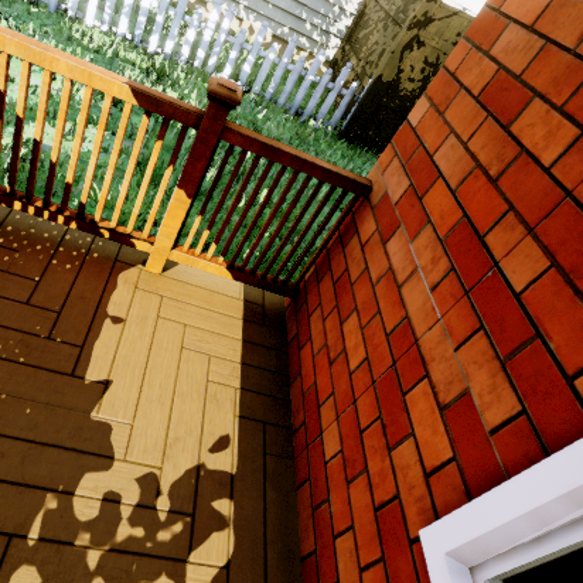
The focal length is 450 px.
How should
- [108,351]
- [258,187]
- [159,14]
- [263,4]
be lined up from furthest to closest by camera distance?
[263,4] → [159,14] → [258,187] → [108,351]

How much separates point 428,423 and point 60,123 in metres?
1.81

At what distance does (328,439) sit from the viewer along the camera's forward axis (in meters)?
1.87

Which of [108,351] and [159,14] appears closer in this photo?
[108,351]

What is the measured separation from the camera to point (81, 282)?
2131 mm

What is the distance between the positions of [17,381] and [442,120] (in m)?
1.92

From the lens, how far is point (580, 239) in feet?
3.61

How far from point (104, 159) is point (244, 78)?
3520 millimetres

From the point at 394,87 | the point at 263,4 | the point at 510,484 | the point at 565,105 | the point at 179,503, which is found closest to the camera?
the point at 510,484

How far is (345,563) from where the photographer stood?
157cm

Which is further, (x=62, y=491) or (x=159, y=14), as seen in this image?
(x=159, y=14)

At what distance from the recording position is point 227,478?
6.14 ft

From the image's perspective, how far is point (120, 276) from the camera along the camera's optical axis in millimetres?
2271

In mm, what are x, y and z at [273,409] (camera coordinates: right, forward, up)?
(-93, 2197, -542)

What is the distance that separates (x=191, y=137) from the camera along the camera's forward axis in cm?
488

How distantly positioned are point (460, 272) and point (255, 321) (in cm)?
132

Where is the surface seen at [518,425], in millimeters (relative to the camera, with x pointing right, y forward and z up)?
(518, 1130, -300)

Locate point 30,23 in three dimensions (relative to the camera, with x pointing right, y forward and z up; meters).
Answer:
(-3.22, 5.02, 3.30)

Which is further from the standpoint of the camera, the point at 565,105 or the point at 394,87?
the point at 394,87

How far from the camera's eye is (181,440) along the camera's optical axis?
6.16 feet

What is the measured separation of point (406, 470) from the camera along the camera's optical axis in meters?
1.43

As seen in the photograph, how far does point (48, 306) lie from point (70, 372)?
0.35 metres

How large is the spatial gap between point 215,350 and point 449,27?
6250mm
